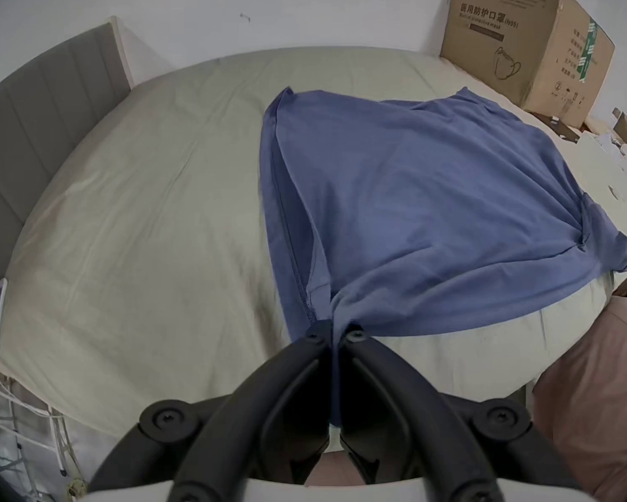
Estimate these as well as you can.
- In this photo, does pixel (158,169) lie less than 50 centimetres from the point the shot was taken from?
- yes
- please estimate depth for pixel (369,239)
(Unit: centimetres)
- 20.8 centimetres.
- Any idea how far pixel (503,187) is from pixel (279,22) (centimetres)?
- Close to 102.8 centimetres.
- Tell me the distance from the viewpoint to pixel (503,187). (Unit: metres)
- 0.238 metres, roughly.
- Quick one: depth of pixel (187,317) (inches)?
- The depth is 8.0 inches.
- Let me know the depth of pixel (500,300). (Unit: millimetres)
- Maybe 179 millimetres.
